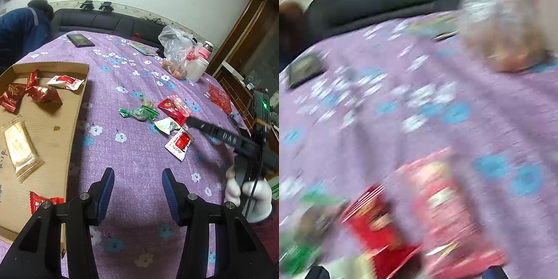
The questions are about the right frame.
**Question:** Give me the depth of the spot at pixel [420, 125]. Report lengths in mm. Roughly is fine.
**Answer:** 249

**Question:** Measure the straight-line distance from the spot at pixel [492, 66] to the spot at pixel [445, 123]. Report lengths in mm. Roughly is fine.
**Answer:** 102

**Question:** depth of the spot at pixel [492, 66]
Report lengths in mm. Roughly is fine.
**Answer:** 293

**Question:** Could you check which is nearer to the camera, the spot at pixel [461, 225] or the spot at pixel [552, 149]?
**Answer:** spot at pixel [461, 225]

